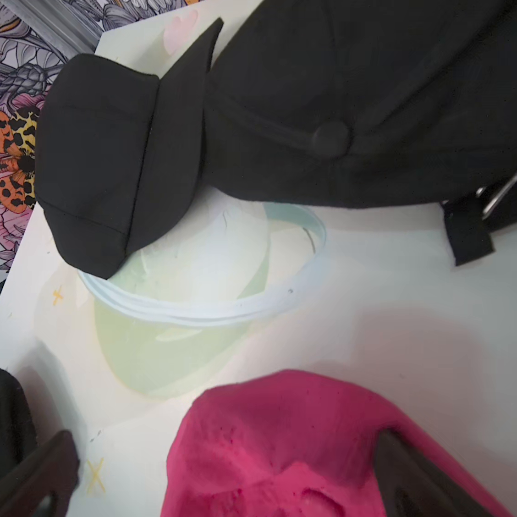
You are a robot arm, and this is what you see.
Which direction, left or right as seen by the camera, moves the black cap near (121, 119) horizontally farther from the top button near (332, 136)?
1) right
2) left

2

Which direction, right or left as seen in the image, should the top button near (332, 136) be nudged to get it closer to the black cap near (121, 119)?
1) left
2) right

1

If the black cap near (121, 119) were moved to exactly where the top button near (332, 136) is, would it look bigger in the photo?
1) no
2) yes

2

